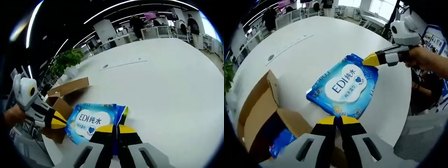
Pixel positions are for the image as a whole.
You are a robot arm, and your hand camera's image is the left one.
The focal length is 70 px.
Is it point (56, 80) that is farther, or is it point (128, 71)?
point (56, 80)

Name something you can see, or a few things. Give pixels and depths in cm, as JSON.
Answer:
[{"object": "white table", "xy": [168, 77], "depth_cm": 18.8}]

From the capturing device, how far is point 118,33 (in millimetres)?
4152

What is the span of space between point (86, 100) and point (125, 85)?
15.9 cm

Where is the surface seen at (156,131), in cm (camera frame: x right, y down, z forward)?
(8.0, 8.0, 11.1)

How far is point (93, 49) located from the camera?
470.9cm

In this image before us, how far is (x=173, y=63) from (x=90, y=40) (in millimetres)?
6178

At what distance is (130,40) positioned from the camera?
2420 millimetres

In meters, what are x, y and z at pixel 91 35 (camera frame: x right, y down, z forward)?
(-1.848, -4.259, 4.379)

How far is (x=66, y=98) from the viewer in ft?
1.276

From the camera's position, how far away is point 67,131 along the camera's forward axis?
14.9 cm

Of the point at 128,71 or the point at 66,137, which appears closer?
the point at 66,137

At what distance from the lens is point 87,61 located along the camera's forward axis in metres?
0.921

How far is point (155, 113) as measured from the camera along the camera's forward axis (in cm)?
13.8

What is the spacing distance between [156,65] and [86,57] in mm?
5538

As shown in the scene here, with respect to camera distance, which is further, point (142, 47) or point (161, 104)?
point (142, 47)

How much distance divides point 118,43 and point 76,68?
2598 millimetres

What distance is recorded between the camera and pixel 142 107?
163mm
